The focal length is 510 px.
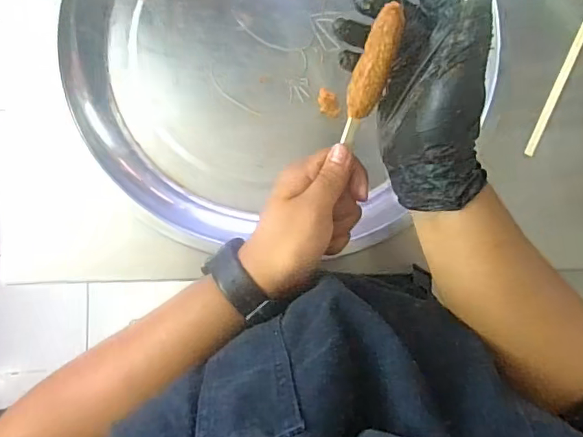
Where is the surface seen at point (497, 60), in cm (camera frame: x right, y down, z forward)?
(22.0, -16.9, 53.7)

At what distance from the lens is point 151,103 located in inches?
22.04

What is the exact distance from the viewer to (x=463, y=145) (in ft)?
1.09

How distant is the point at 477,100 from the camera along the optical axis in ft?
1.09

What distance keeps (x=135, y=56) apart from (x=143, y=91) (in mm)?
41

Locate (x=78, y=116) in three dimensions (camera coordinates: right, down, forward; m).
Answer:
(-0.222, -0.108, 0.528)

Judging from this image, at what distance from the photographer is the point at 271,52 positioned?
0.58 metres

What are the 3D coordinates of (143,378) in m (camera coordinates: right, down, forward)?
(-0.101, 0.108, 0.361)

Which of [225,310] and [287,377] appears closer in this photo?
[287,377]

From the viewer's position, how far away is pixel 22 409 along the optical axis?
0.37m

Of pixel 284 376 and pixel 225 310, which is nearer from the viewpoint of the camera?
pixel 284 376

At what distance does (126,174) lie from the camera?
53.7 centimetres

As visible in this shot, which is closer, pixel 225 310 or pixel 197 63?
pixel 225 310

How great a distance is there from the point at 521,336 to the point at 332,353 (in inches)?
5.47

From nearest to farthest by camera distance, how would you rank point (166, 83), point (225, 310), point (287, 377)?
point (287, 377) < point (225, 310) < point (166, 83)

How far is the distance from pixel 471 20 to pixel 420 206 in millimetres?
126

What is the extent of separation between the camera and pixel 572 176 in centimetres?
56.6

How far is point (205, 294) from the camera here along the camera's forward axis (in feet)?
1.21

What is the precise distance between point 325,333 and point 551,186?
37.8 cm

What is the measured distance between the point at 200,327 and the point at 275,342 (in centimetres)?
6.5

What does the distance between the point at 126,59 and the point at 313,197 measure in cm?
32.5

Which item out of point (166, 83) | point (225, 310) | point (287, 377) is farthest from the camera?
point (166, 83)

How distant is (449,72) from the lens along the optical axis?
1.027 feet
